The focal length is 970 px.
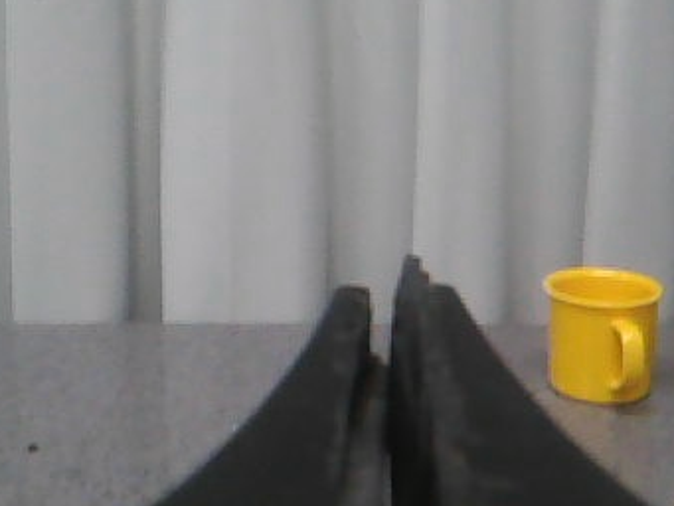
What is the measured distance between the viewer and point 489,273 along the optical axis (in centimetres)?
77.3

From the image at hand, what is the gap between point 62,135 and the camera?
759 mm

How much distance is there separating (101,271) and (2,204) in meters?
0.10

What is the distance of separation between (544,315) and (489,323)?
4.8 cm

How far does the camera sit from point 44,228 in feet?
2.56

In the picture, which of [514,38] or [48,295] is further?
[48,295]

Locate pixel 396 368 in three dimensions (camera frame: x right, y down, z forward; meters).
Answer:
(0.008, 0.015, 0.132)

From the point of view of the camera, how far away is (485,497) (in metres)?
0.07

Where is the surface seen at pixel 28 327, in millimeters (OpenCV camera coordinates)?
(-243, 56, 802)

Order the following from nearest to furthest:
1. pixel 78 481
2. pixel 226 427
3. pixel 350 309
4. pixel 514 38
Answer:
pixel 350 309, pixel 78 481, pixel 226 427, pixel 514 38

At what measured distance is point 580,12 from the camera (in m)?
0.72

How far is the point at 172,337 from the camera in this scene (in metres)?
0.77

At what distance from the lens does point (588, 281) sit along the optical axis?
0.67 meters

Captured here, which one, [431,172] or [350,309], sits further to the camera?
[431,172]

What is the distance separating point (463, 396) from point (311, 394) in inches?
0.58

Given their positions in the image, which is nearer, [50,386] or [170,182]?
[50,386]

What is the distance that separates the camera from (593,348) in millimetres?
613

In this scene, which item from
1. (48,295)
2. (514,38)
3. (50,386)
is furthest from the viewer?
(48,295)

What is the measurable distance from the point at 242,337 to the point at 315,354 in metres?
0.66

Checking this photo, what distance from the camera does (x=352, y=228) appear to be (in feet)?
2.56

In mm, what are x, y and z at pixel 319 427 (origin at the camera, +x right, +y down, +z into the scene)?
(-1, 15, 88)

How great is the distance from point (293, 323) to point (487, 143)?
21.1 cm

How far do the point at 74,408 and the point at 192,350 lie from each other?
114 millimetres
